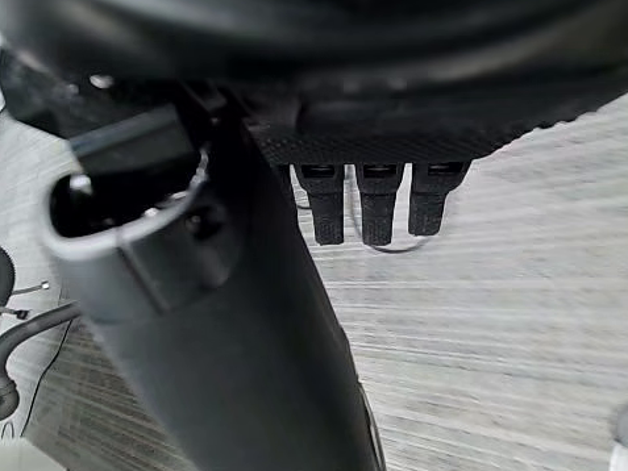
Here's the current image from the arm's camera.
distance camera the spot at pixel (113,319)
Give it in inches. Roughly is fine. Answer in a sentence.
From the lens, the spot at pixel (113,319) is about 2 inches away.
Looking at this photo, what's the depth of the spot at pixel (248,98)? Give it in inches. Roughly is fine. Answer in a sentence.
Measured from the camera, the spot at pixel (248,98) is 2 inches away.
Say the depth of the spot at pixel (82,396). Give it in inches. Roughly is fine. Answer in a sentence.
The spot at pixel (82,396) is at a depth of 52 inches.
Work out which of the spot at pixel (398,407) and the spot at pixel (344,379) is closer to the camera. Answer in a sentence.
Out of the spot at pixel (398,407) and the spot at pixel (344,379), closest to the camera is the spot at pixel (344,379).
Length of the straight line joining the spot at pixel (344,379) and the spot at pixel (398,407)? Give it in inches. Roughly is fine. Answer in a sentence.
Measured point to point, the spot at pixel (344,379) and the spot at pixel (398,407) are 25 inches apart.
What is the depth value of the spot at pixel (406,75)? Give it in inches. Roughly is fine. Answer in a sentence.
The camera sees the spot at pixel (406,75) at a depth of 2 inches.
